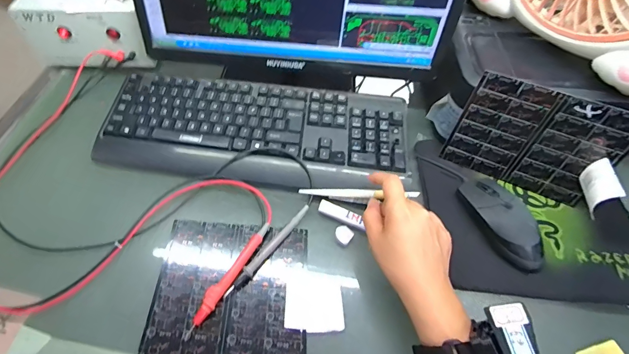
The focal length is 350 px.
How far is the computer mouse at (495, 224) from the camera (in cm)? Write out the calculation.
Opposite edges: (475, 178), (539, 270)
Real span ≈ 13.6 cm
Span in the image = √((539 − 475)² + (270 − 178)²) = 112 px
Depth = focal length × real span ÷ span in the image = 350 × 13.6 ÷ 112 = 42.5 cm
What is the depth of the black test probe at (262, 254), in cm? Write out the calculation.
Opposite edges: (311, 198), (226, 298)
Real span ≈ 15.7 cm
Span in the image = √((311 − 226)² + (298 − 198)²) = 131 px
Depth = focal length × real span ÷ span in the image = 350 × 15.7 ÷ 131 = 41.9 cm
